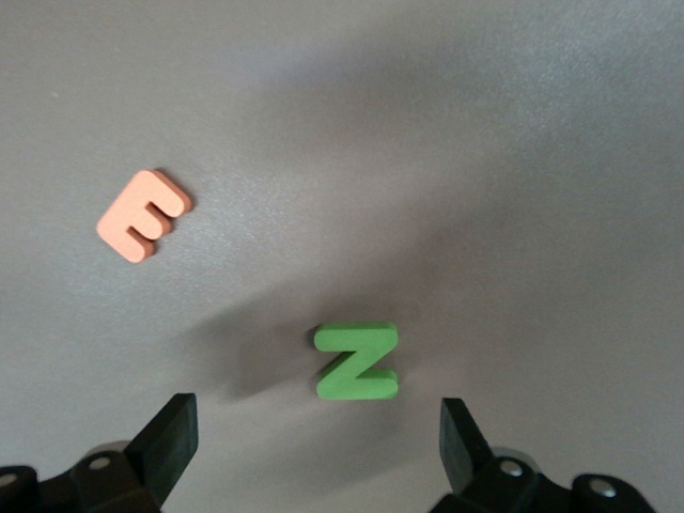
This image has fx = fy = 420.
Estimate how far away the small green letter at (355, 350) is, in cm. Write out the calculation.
Actual size ~ 3.1 cm
Edge pixels: (355, 323), (357, 398)
Size in the image = sqrt((357 - 355)**2 + (398 - 323)**2) = 75 px
Depth = focal length * actual size / size in the image = 420 * 3.1 / 75 = 17.4 cm
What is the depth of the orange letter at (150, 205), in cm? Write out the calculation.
Actual size ~ 3.3 cm
Edge pixels: (115, 248), (171, 181)
Size in the image = sqrt((171 - 115)**2 + (248 - 181)**2) = 87 px
Depth = focal length * actual size / size in the image = 420 * 3.3 / 87 = 15.9 cm
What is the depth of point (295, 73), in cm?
14.5
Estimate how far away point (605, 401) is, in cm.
16.9
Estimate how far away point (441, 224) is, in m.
0.155
